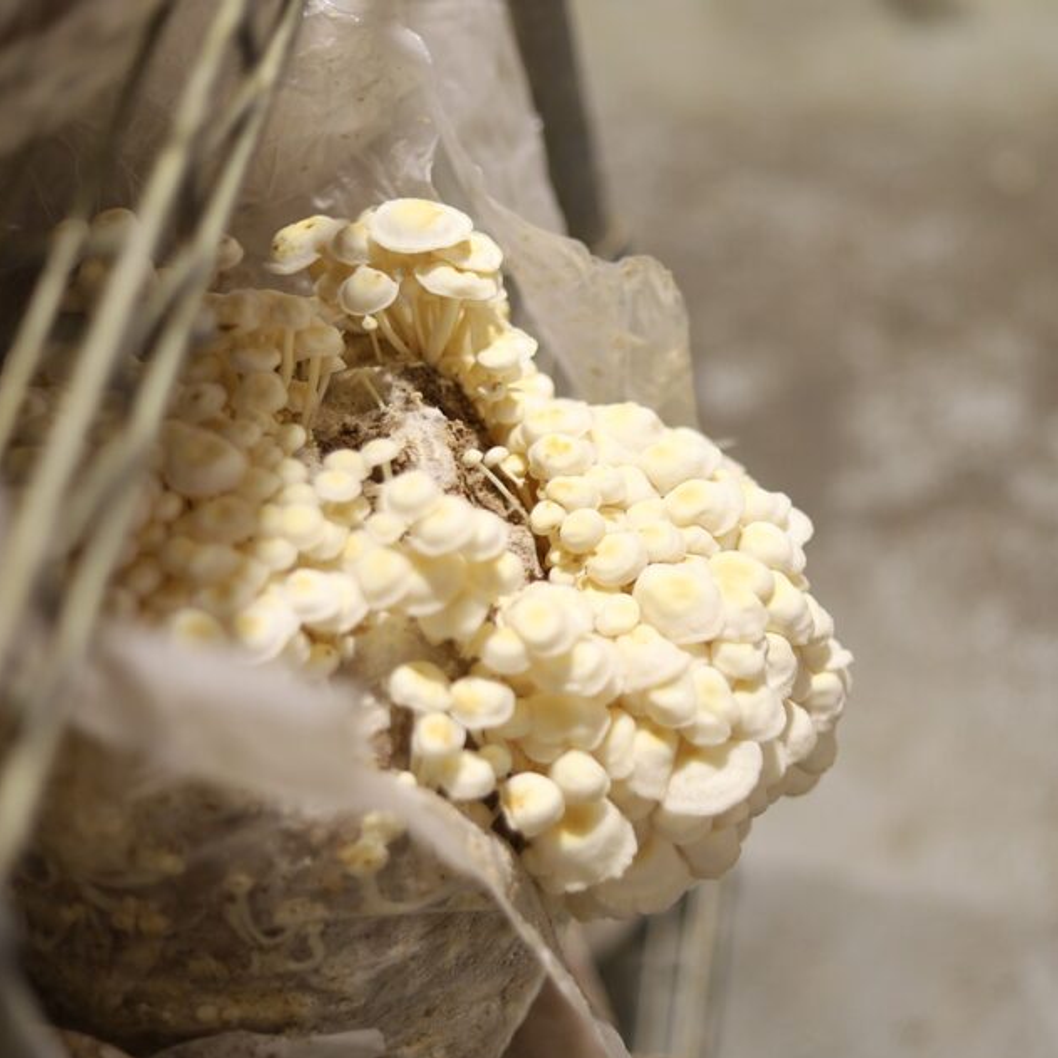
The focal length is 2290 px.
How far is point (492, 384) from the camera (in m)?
0.47
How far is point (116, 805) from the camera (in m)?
0.40
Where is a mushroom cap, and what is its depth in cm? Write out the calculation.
Pixel: (582, 847)
Endpoints: (532, 871), (632, 827)
Size in pixels = sqrt((632 - 532)^2 + (871 - 827)^2) = 109 px
True size: about 2.0 cm
Depth = focal length * true size / size in pixels = 2290 * 2.0 / 109 = 42.0 cm
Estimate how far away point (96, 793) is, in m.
0.39
